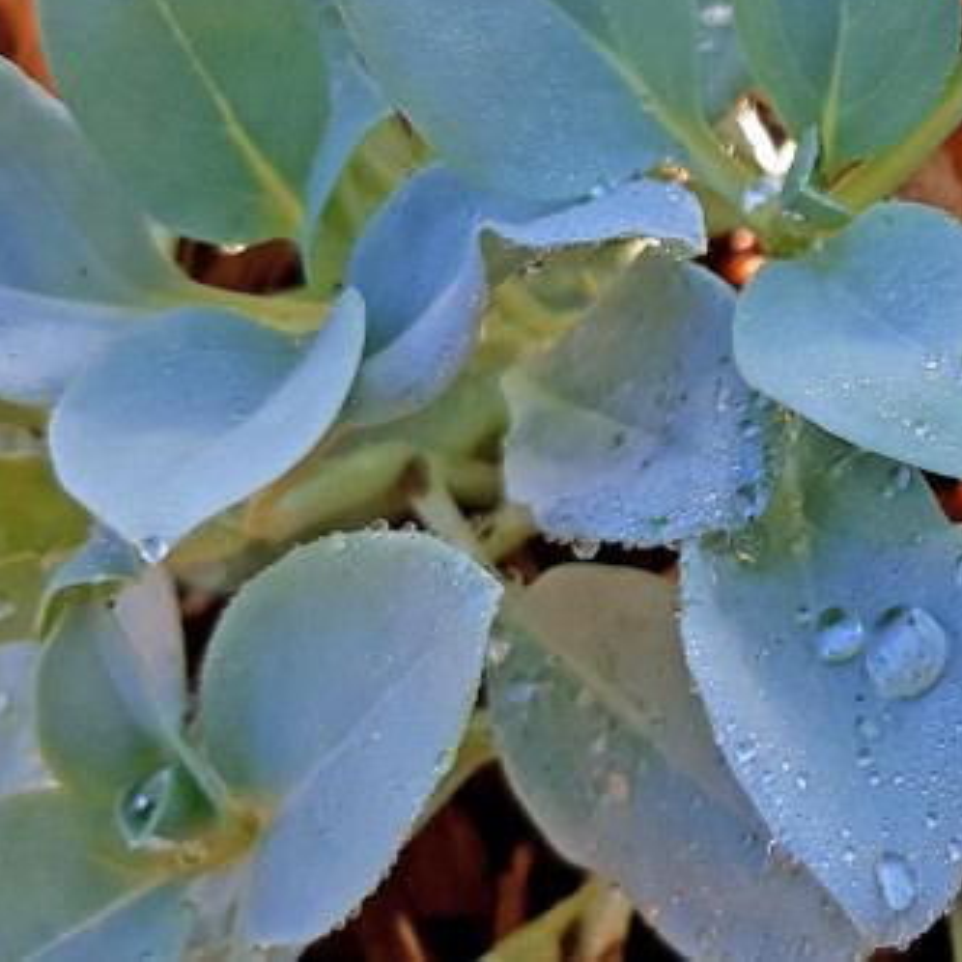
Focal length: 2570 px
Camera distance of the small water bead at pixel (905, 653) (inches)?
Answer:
8.5 in.
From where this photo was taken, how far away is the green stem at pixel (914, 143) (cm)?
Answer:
26.3 cm.
